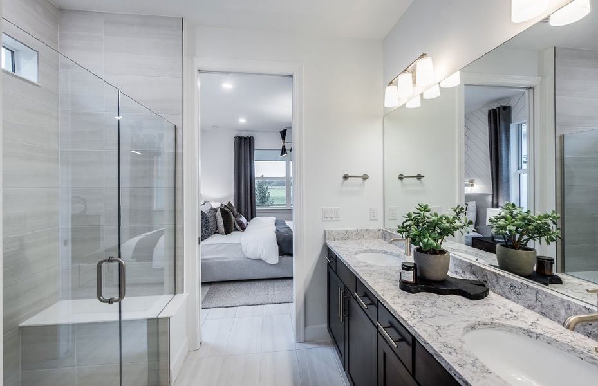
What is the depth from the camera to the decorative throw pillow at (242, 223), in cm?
423.0
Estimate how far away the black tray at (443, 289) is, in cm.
110.0
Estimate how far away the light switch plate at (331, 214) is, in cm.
214.8
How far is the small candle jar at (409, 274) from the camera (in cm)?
112.6
